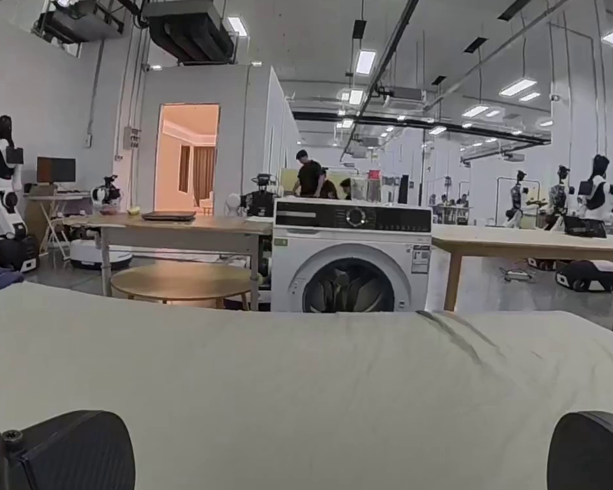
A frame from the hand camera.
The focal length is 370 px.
I'm checking: the point at (65, 320) further than 1.7 m from the camera? Return a boolean.
Answer: false
Measure how far the point at (302, 109) and the point at (336, 75) are from each other. No need to be exact.
Answer: around 1.2 m
Which object, the point at (400, 344) or the point at (115, 146), has more distance to the camera?
Answer: the point at (115, 146)
How far back from the point at (462, 373) is the point at (302, 109) along the optical axis? No need to be exact.
Answer: around 7.9 m
Determine whether the point at (482, 85) is located at a distance greater than 10 m from the camera. Return a boolean.
Answer: false
Compute the depth of the point at (336, 75) in camera coordinates. No need to be exact.
Answer: around 8.3 m
The point at (65, 320) to the point at (115, 146), how far? No need to be exact.
Answer: around 5.7 m
how far is the point at (462, 373) from the point at (482, 85) in real life
No need to be exact.
Answer: around 8.8 m
